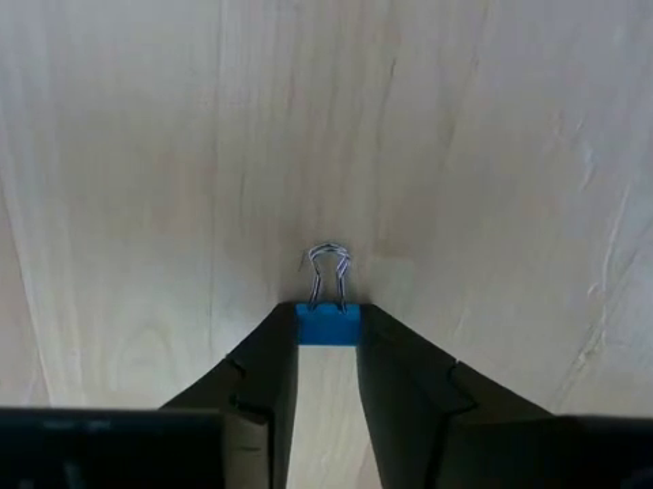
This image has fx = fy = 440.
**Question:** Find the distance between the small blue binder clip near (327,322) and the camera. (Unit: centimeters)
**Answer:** 10

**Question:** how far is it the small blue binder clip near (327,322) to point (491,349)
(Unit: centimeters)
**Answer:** 4

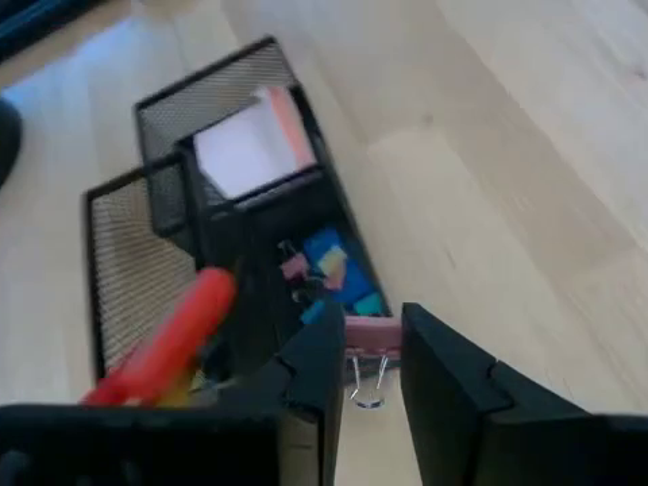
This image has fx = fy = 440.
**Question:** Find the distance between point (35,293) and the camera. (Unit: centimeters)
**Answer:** 32

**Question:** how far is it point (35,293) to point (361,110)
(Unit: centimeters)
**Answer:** 27

